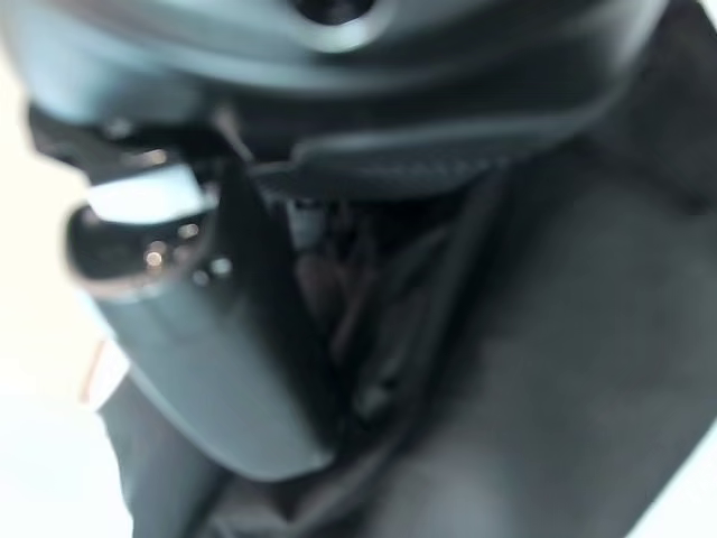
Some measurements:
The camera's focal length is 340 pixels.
- What's the distance from my viewpoint to the surface at (180, 475)?
(1) 0.07 m (2) 0.14 m
- 2
- Checking: how far is the surface at (304, 161) from my camera right now?
(1) 0.06 m (2) 0.01 m (3) 0.02 m (4) 0.03 m
- 1
- Along the viewing direction, how far away is the surface at (335, 166)?
(1) 0.07 m (2) 0.14 m (3) 0.30 m (4) 0.65 m
- 1
- Can you tell how far the surface at (232, 234) is from the camera?
(1) 0.03 m (2) 0.07 m
- 2
